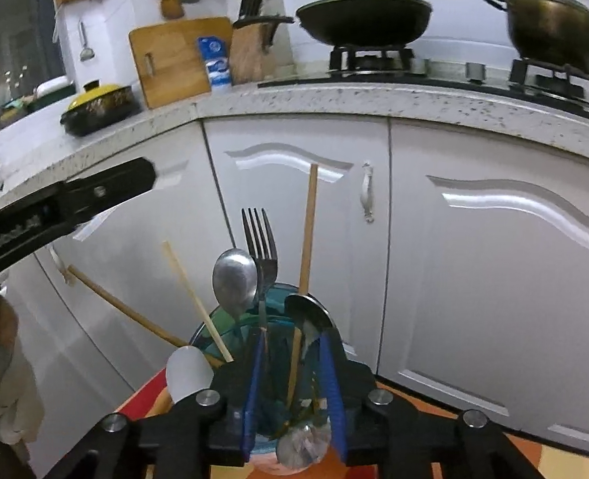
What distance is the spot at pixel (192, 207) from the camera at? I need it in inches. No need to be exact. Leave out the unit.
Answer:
28
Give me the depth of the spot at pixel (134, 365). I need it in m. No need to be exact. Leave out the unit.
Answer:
0.67
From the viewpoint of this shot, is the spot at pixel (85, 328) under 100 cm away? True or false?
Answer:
True
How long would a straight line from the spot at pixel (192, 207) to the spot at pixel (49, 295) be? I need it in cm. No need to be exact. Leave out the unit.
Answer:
40
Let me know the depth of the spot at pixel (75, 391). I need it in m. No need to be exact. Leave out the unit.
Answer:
0.53
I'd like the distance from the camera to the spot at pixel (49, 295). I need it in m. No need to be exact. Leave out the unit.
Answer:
0.47
